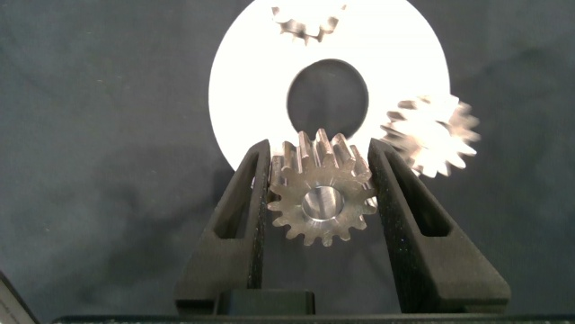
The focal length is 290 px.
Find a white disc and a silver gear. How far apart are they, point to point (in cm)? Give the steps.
White disc: at (382, 40), depth ≈ 17.4 cm
Silver gear: at (320, 176), depth ≈ 10.3 cm
Difference in the image plane ≈ 9.0 cm
Depth difference = 17.4 - 10.3 = 7.1 cm
Distance = √(difference in the image plane² + depth difference²) = √(9.0² + 7.1²) = 11.5 cm
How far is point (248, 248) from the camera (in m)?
0.073
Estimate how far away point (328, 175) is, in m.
0.103
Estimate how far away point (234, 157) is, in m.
0.185
